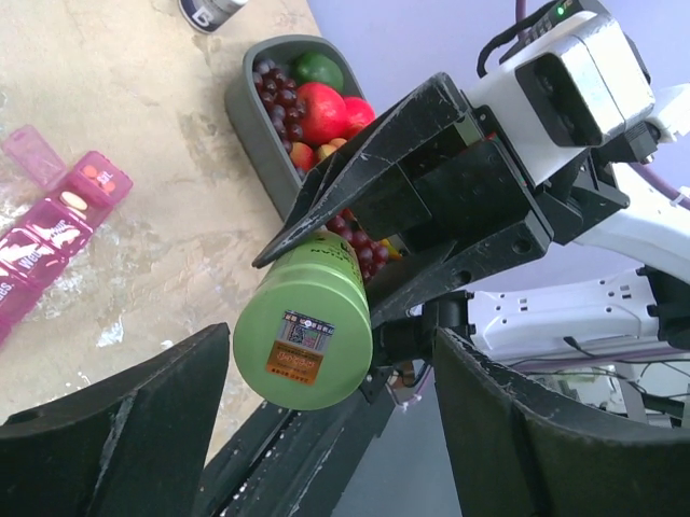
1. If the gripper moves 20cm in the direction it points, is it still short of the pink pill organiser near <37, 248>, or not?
Nope.
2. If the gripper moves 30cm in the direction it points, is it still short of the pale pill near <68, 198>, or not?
Nope.
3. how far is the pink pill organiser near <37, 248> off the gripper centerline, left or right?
The off-center distance of the pink pill organiser near <37, 248> from the gripper centerline is 202mm to the left.
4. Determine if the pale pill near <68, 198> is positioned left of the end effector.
Yep.
